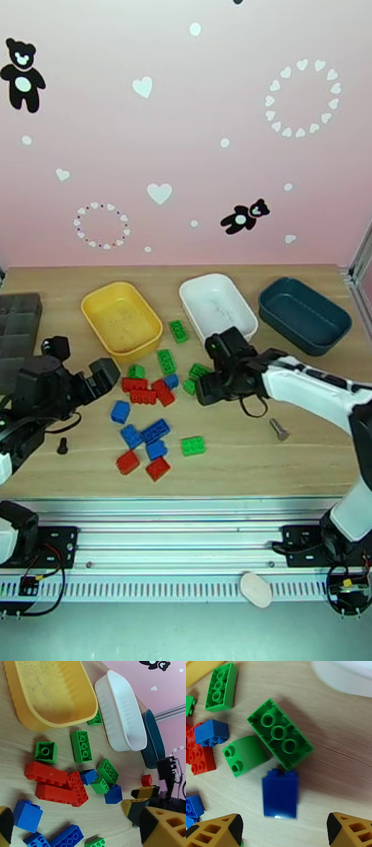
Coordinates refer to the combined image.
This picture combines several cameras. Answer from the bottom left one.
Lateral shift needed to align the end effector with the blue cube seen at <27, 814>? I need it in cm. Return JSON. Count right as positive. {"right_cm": -6.8}
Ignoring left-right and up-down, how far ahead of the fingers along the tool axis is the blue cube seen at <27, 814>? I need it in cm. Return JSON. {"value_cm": 6.2}
